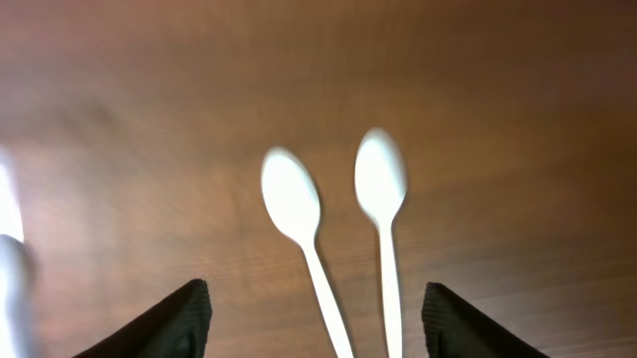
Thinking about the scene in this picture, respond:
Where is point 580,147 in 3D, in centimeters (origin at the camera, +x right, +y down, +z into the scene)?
(19.8, -2.2, 23.8)

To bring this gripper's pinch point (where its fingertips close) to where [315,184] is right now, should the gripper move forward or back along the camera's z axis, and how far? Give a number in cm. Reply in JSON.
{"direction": "forward", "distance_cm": 13.3}

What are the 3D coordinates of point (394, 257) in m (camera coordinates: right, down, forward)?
(0.056, 0.057, 0.230)

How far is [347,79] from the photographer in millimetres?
231

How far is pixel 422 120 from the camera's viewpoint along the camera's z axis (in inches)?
9.19

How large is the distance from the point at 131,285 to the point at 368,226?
17.0 cm

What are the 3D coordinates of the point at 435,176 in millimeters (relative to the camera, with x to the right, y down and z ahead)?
(87, -1, 233)

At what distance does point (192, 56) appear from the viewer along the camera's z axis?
0.226 metres

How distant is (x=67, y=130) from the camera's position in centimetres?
22.1

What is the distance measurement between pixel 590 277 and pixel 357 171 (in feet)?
0.627

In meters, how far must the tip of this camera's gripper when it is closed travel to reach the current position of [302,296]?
0.141

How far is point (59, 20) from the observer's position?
222 millimetres

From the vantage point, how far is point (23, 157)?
219 mm

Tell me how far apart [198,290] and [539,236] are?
0.811ft

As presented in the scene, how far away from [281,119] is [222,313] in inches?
5.58

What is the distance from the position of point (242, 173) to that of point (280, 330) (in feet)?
0.372

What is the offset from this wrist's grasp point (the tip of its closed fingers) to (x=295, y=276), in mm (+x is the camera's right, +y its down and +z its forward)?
(-14, 35, 132)

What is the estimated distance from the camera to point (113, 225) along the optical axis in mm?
221

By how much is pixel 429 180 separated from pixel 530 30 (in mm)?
137

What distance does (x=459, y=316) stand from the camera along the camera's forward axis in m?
0.071

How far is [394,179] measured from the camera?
0.231m

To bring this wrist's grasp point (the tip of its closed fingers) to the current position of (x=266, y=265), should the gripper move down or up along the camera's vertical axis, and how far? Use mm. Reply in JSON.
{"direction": "down", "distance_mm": 26}
